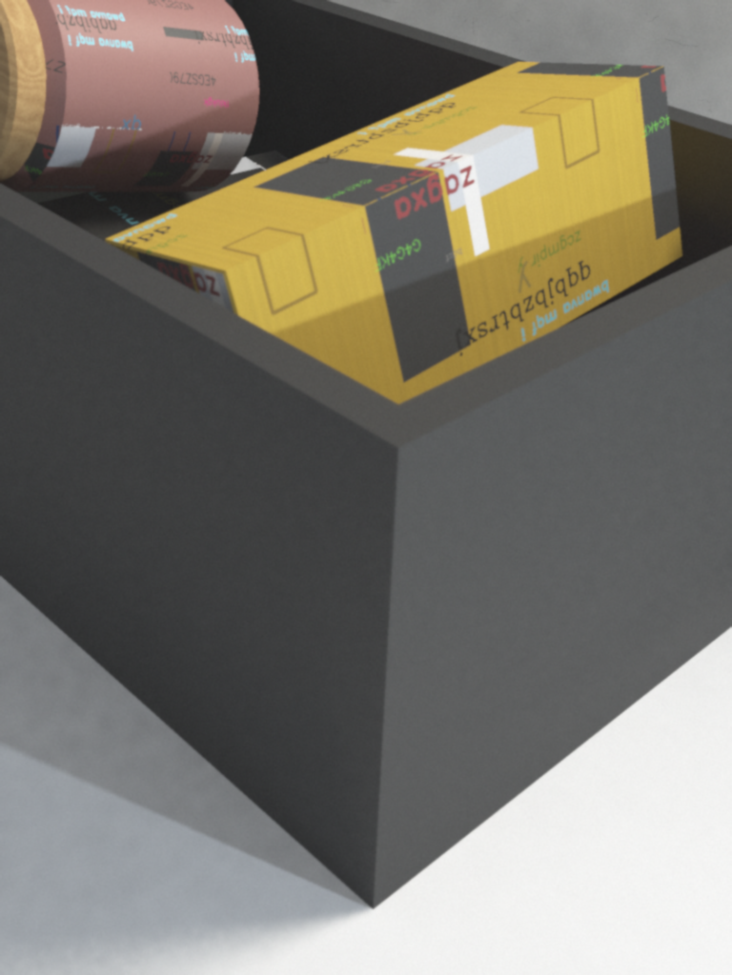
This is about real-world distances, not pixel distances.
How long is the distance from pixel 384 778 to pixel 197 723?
9.7cm

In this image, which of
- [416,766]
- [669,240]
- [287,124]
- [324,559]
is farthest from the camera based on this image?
[287,124]

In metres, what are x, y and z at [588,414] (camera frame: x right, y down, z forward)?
(0.062, -0.020, 0.352)

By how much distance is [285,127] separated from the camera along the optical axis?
0.666 metres

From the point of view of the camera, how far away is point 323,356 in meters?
0.392

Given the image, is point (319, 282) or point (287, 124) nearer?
point (319, 282)

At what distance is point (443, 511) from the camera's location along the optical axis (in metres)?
0.322

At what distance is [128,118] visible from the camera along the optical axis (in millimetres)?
484

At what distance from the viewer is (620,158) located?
0.452m

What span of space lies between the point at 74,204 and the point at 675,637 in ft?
0.976

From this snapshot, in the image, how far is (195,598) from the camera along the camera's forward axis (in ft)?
1.314

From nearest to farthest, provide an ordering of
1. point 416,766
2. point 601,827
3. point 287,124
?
point 416,766
point 601,827
point 287,124

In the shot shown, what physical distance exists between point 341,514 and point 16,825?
175mm

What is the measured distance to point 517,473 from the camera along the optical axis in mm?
339

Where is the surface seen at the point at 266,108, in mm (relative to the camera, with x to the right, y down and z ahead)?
(-52, -200, 671)

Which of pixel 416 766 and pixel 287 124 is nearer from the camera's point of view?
pixel 416 766

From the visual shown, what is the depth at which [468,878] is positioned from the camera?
40.4 centimetres

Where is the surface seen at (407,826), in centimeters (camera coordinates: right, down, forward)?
(1.3, 10.3, 38.5)

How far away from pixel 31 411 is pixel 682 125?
10.58 inches

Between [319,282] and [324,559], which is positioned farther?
[319,282]

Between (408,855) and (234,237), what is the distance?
0.197 meters

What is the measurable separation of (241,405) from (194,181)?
0.230m

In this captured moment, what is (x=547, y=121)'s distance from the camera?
42.5 cm
